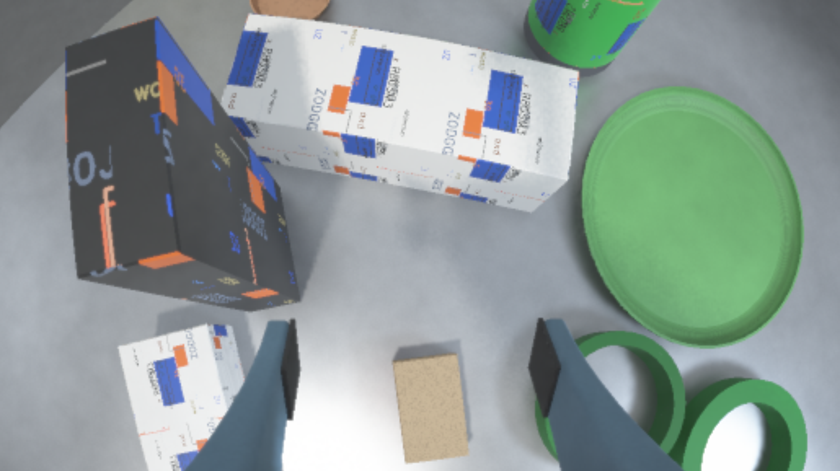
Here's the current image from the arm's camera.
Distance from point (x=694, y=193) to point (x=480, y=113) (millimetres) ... 178
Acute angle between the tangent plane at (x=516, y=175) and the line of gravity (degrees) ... 2
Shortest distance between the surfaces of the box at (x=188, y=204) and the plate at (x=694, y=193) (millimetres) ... 177
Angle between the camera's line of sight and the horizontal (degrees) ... 80
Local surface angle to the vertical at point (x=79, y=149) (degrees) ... 90
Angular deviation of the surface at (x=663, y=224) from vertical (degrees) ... 90
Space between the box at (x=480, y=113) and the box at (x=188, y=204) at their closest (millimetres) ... 15
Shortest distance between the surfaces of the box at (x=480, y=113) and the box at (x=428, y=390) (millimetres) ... 94
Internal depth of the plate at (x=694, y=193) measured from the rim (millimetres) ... 11
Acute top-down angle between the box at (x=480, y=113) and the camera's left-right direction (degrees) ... 11
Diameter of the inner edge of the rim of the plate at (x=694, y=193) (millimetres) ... 174
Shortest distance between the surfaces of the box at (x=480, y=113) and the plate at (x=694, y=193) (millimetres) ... 27
